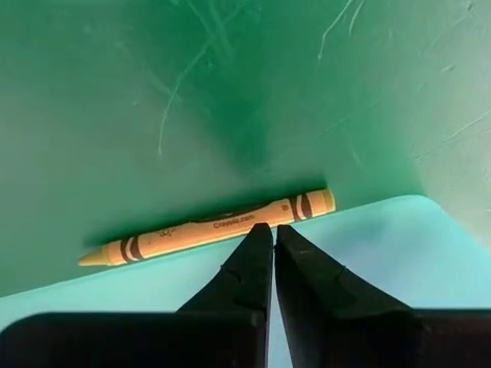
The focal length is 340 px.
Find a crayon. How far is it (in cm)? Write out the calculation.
Location: (194, 234)
Edge pixels: (78, 263), (333, 199)
Apparent size = √((333 - 78)² + (263 - 199)²) = 263 px
Physical size ≈ 9.4 cm
Distance from the camera = focal length · physical size / apparent size = 340 · 9.4 / 263 = 12.2 cm
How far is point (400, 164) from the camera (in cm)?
11.9
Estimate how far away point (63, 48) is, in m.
0.08
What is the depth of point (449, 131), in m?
0.11
